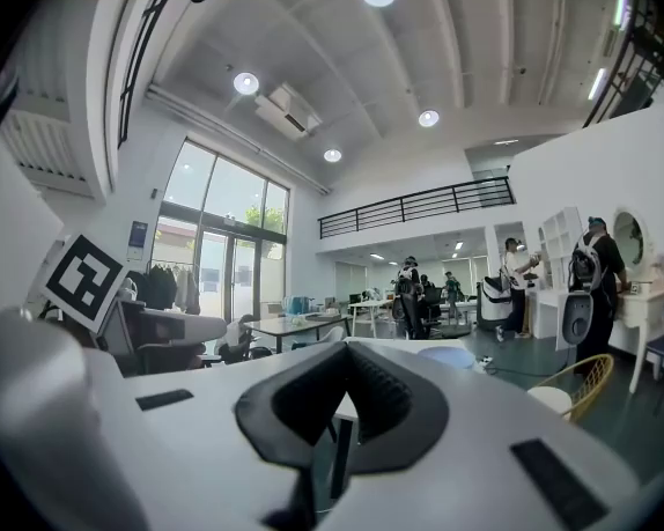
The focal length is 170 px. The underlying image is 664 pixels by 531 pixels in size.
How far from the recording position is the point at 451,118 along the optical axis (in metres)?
3.568

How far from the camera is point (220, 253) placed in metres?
3.812

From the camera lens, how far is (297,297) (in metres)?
4.065

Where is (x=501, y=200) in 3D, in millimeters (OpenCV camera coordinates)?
(4258, -1626, 3073)

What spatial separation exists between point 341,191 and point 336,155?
1.516 meters

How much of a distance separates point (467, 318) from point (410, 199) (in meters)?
3.584

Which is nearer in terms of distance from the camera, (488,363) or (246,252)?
(488,363)

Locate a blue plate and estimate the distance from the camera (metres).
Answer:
[447, 356], 0.638 metres

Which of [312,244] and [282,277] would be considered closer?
[282,277]

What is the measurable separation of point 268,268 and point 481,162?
826.0 cm

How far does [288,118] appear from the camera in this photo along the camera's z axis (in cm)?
304.6

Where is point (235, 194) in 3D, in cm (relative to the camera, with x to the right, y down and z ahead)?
(-256.8, -182.2, 413.2)

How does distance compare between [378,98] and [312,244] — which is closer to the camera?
[378,98]

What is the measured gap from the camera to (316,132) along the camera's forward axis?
473.8cm

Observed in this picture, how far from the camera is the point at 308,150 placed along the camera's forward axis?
5.510 metres

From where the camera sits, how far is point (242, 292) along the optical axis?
4.167 metres

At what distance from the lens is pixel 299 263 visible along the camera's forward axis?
5505mm

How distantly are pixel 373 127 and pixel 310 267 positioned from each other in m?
5.032
